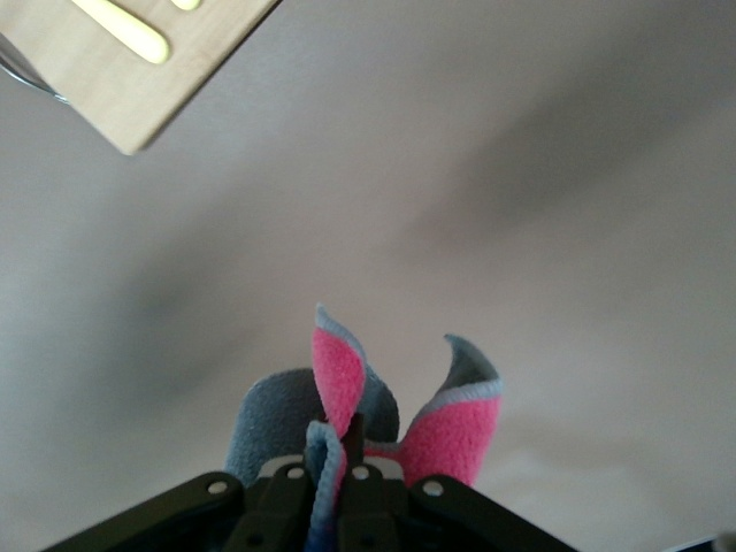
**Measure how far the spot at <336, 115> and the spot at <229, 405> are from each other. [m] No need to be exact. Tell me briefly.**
Just about 0.35 m.

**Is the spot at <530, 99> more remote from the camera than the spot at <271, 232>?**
No

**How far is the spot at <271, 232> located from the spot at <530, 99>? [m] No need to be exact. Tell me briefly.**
Roughly 0.25 m in a straight line.

